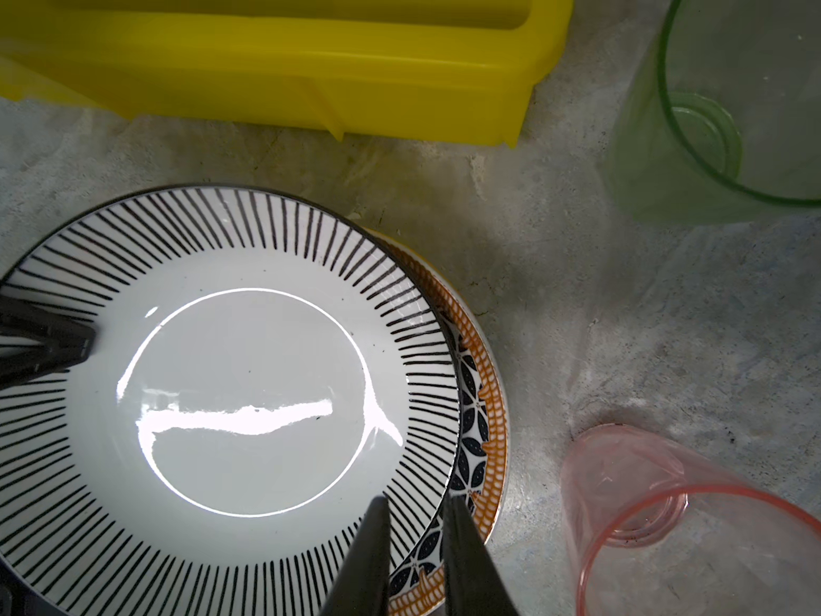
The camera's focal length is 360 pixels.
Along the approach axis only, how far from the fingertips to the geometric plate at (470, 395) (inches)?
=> about 2.9 inches
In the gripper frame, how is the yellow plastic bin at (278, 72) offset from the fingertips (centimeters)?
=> left by 4.7 centimeters, up by 10.2 centimeters and forward by 8.9 centimeters
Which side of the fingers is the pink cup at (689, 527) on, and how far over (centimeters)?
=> right by 14.9 centimeters
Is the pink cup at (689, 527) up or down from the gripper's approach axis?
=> down
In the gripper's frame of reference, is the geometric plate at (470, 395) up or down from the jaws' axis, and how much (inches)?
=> down by 0.9 inches
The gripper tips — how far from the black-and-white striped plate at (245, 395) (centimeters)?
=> about 12.0 centimeters
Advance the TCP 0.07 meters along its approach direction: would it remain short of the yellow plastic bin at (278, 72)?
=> yep
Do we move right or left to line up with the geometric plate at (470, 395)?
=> right
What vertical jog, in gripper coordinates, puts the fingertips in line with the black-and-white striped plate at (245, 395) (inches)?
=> down by 1.1 inches
